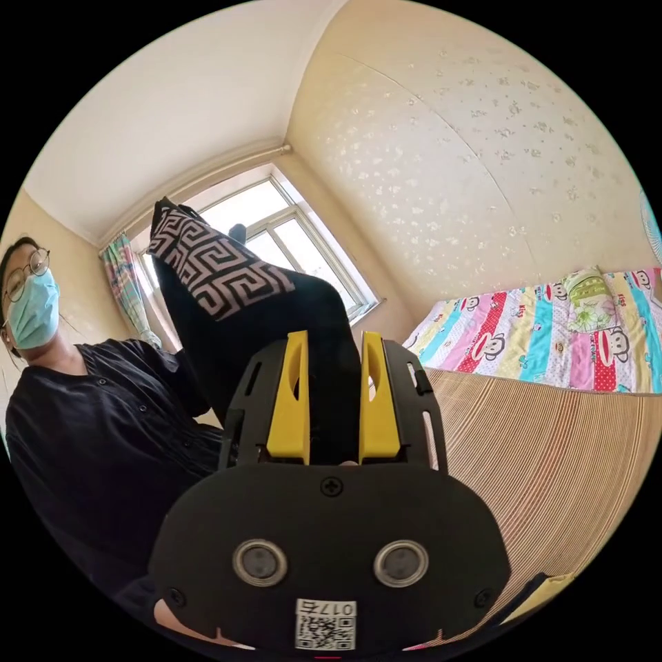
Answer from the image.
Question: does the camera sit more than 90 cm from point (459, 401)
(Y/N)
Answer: N

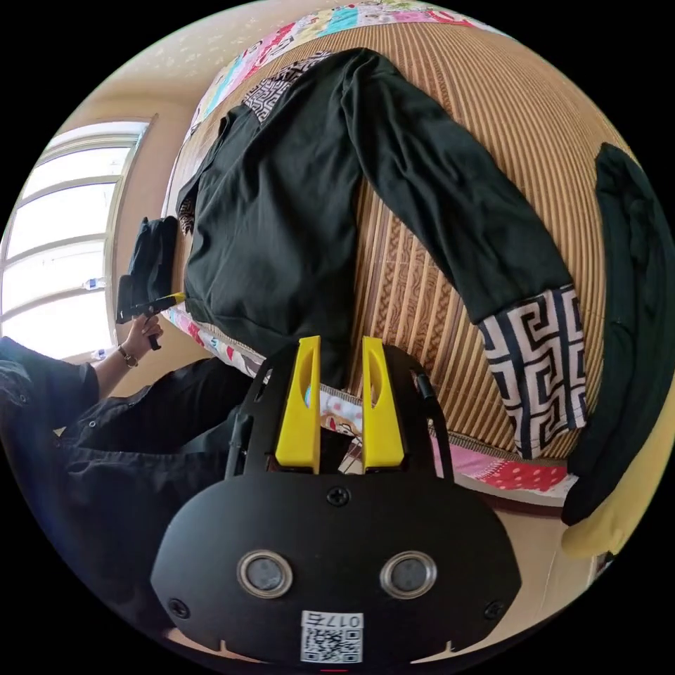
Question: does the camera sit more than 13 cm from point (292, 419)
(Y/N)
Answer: N

